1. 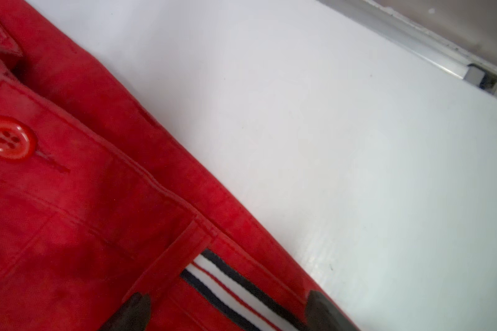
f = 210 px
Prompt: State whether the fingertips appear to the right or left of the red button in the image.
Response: right

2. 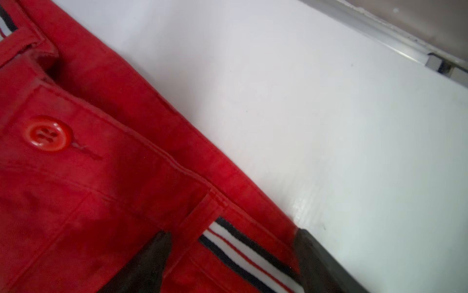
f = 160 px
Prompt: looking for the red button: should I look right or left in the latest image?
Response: left

